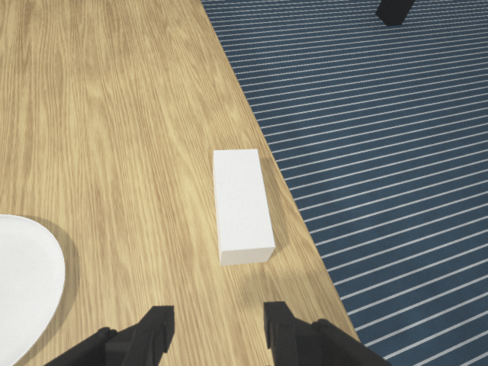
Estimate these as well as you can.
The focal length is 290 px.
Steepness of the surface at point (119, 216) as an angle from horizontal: 0 degrees
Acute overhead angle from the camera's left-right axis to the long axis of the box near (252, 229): 83 degrees
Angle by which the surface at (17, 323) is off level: 0 degrees
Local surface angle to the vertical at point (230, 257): 0 degrees
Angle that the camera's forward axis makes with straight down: 33 degrees
